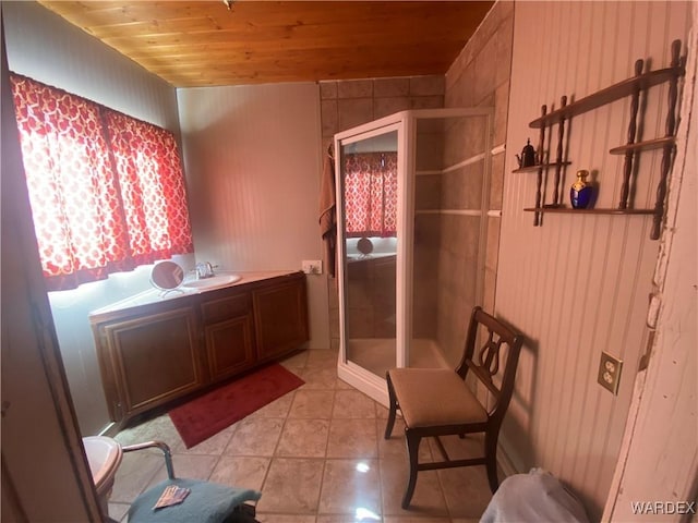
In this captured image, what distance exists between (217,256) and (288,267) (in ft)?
2.29

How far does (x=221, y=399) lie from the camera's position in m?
2.22

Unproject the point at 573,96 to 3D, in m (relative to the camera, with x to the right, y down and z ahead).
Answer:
(0.81, -0.59, 1.04)

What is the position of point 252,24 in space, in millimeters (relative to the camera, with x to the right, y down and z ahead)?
(-581, -1427, 1730)

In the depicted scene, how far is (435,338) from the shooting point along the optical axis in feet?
8.33

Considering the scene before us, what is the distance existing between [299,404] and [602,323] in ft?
6.26

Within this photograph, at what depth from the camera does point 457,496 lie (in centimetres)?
144

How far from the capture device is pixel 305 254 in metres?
2.82

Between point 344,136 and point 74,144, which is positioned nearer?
point 74,144

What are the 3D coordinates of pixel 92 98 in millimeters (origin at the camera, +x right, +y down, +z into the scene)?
(-1614, -1025, 1808)

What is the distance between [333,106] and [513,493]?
280 cm

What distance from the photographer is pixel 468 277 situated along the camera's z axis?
6.58ft

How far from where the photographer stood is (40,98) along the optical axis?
1444 mm

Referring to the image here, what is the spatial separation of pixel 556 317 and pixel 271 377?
85.5 inches

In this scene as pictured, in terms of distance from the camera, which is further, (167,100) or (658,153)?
(167,100)

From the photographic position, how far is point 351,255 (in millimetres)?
2516

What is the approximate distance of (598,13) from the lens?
92cm

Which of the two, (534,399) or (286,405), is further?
(286,405)

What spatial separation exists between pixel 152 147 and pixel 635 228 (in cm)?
284

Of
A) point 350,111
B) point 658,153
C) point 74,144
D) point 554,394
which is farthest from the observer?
point 350,111

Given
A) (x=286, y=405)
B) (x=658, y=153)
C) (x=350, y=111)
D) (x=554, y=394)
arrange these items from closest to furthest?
(x=658, y=153) < (x=554, y=394) < (x=286, y=405) < (x=350, y=111)

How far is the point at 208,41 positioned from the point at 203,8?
1.14 feet

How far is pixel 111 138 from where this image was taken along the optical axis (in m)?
1.86
